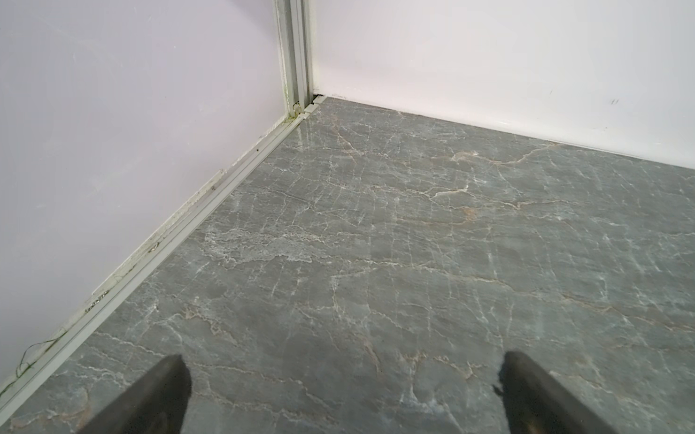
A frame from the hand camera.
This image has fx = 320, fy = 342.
point (134, 358) camera depth = 20.5cm
point (455, 242) depth from viewpoint = 27.2cm
estimated depth of point (350, 364) = 20.5cm
camera proximity point (3, 220) vs point (592, 232) = point (3, 220)
farther item, point (113, 410) vs point (667, 419) = point (667, 419)
